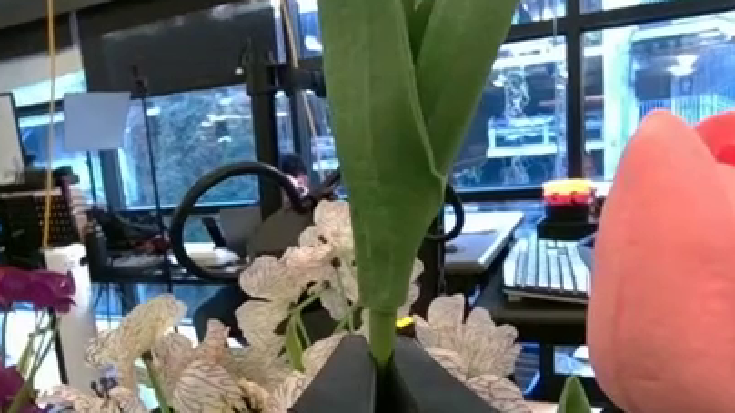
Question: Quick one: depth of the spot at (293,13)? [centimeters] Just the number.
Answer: 388.9

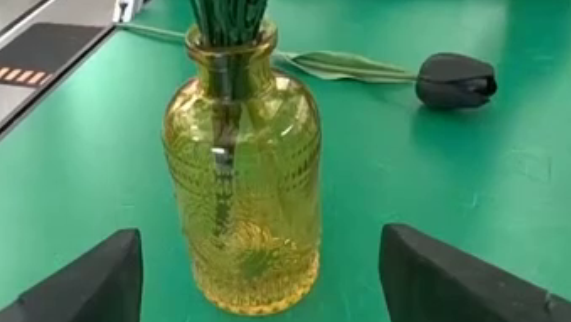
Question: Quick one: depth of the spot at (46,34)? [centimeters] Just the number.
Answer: 235.0

